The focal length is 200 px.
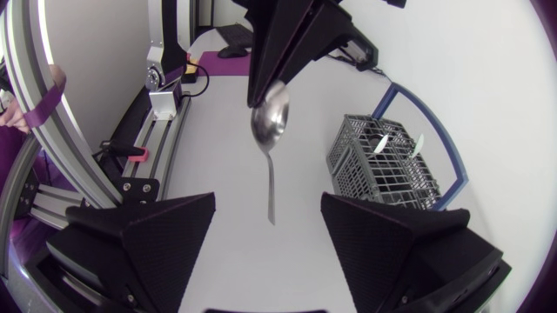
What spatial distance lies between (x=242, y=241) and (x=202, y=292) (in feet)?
0.343

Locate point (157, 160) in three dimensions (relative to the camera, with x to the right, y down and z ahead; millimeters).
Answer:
(-207, 25, 319)

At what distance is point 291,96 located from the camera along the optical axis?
0.581 m

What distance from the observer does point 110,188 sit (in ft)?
0.555

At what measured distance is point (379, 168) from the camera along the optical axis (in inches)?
10.05

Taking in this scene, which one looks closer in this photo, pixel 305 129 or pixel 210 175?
pixel 210 175

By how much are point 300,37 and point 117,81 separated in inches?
74.81

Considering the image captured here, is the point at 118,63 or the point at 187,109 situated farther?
the point at 118,63

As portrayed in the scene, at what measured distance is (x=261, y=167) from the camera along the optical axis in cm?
38.4

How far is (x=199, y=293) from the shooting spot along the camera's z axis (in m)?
0.210

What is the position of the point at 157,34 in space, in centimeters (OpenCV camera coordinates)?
(-20.1, -20.0, 26.8)

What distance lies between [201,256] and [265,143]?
24.1cm

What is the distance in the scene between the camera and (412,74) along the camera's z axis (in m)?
0.705

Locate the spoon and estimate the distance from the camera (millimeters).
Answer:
(271, 130), 103 millimeters

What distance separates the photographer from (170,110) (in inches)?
15.39

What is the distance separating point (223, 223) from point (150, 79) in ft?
1.022

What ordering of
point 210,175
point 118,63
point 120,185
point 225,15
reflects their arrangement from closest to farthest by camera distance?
point 120,185, point 210,175, point 118,63, point 225,15

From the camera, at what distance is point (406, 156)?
0.930 feet
